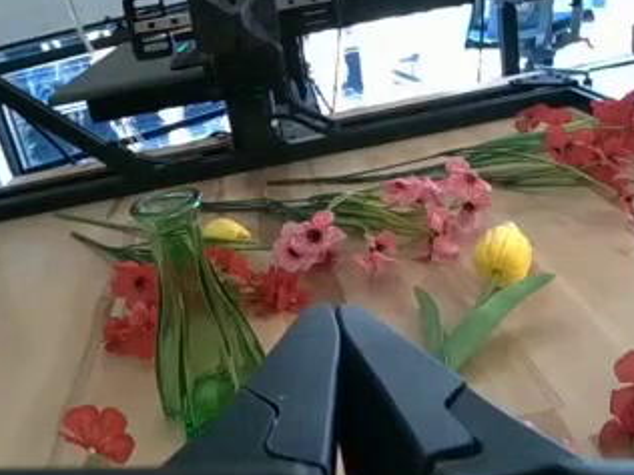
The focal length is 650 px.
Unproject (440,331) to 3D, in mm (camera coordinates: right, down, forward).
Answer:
(74, 57, 404)

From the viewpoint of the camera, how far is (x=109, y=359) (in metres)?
0.438

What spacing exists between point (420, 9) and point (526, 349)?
827 millimetres

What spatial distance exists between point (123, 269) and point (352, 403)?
0.385m

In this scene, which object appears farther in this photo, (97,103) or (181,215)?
(97,103)

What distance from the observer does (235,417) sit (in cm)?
6.9

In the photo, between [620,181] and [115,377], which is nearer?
[115,377]

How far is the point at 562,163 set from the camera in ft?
1.815

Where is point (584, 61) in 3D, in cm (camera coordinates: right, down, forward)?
(141.7, -94.0, 354.9)

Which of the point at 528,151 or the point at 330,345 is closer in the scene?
the point at 330,345

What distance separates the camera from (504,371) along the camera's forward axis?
36.6 cm

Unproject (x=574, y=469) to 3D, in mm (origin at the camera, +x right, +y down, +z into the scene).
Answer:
(15, 13, 39)

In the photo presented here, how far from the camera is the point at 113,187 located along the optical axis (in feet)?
2.449

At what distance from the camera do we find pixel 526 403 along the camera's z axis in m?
0.342

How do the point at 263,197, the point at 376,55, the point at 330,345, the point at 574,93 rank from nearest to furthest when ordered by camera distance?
1. the point at 330,345
2. the point at 263,197
3. the point at 574,93
4. the point at 376,55

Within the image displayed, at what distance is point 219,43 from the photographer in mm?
528

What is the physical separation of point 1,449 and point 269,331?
176 millimetres

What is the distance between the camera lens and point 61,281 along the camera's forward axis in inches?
22.13

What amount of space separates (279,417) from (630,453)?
284 mm

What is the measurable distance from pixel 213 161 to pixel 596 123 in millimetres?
398

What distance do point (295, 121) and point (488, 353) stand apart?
44.9cm

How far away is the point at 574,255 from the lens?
466 mm

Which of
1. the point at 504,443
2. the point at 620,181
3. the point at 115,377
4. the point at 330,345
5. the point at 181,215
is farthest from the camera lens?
the point at 620,181
